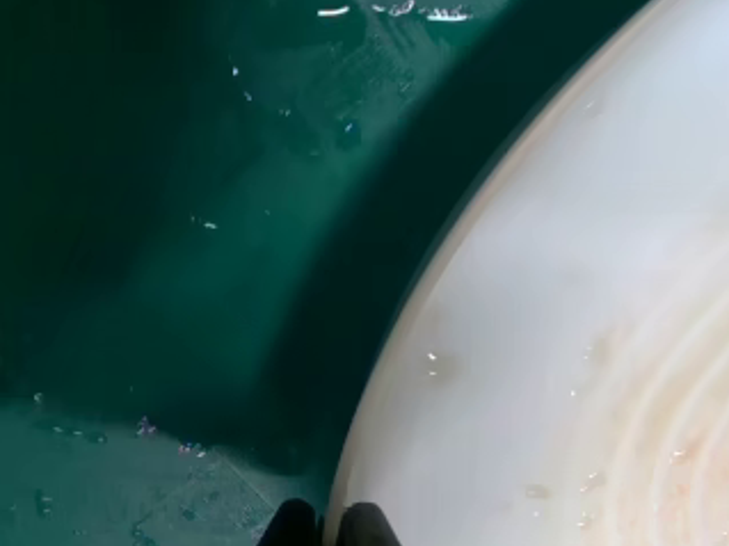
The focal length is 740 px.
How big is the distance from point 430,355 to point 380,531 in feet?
0.084

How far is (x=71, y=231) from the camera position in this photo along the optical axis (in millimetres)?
86

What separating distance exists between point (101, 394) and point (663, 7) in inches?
3.31

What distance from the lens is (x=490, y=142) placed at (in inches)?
3.64

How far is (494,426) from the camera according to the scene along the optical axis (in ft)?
0.347

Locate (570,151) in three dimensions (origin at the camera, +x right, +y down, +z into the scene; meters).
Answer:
(0.025, -0.015, 0.093)

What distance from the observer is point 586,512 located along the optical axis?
11.4cm

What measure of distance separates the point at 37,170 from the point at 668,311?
0.083 m

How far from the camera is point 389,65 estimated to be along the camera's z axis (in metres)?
0.086

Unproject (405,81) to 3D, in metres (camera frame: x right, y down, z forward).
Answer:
(0.005, -0.022, 0.087)

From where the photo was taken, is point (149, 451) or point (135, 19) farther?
point (149, 451)

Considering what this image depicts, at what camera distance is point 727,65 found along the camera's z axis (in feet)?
0.304

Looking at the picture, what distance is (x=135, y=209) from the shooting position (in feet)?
0.283

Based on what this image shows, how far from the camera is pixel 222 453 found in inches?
3.98

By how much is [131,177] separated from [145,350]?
2.3cm

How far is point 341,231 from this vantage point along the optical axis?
9.3 cm

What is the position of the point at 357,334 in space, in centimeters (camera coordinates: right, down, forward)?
(-0.1, 0.8, 9.9)

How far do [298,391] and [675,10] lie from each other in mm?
67

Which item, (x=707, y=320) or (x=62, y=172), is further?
(x=707, y=320)
